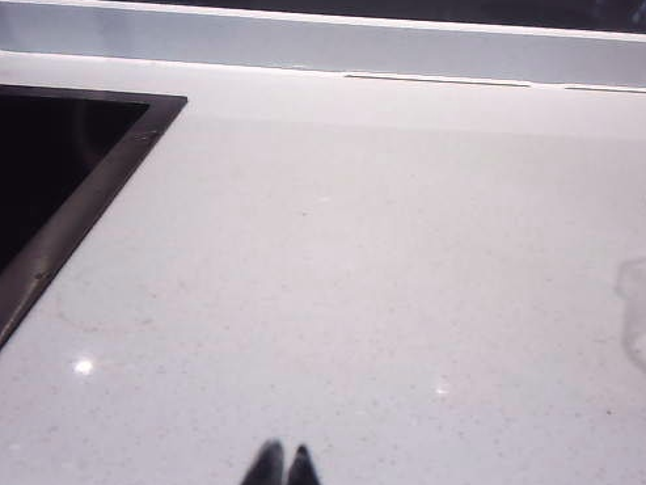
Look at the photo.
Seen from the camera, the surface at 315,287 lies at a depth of 30.3 cm.
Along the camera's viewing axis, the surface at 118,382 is 24.3 cm out.
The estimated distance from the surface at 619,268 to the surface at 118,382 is 26.4 cm.
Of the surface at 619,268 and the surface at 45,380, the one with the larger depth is the surface at 619,268.
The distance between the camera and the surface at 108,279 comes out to 30.3 cm.
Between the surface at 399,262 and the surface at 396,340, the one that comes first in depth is the surface at 396,340.
